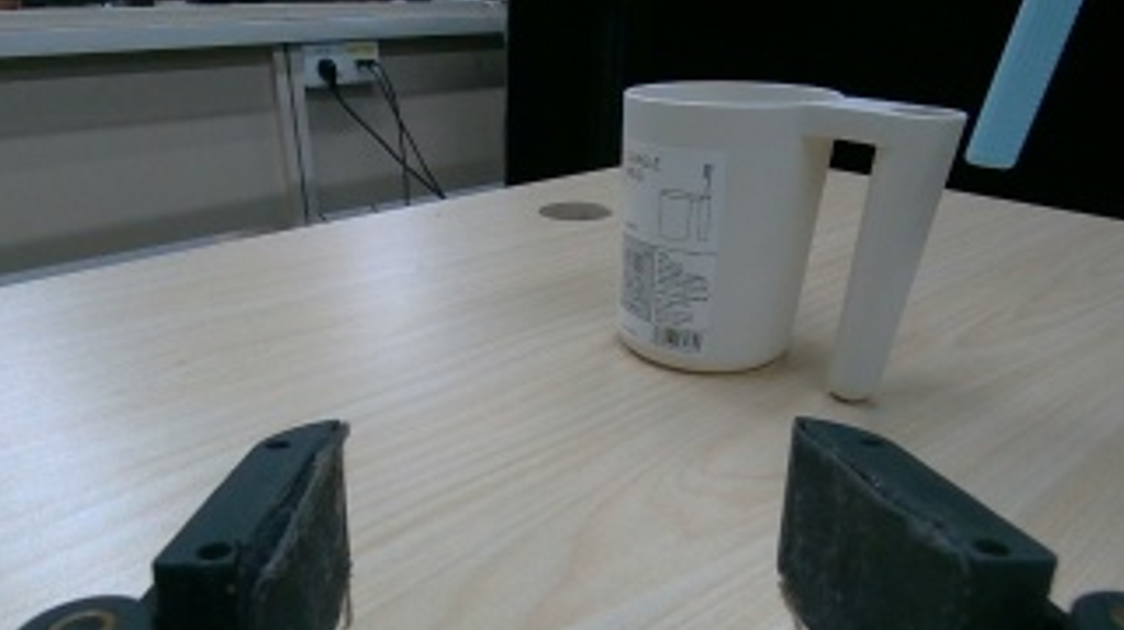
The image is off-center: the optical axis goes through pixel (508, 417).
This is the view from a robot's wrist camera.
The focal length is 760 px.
<question>Estimate the offset from the camera to the white mug in millimetres, expressed along x right, y down, z forward.</question>
<answer>(71, -89, 246)</answer>
<question>position of the printed label wrt camera, x right, y down, z forward, units millimetres?</question>
<answer>(57, -82, 258)</answer>
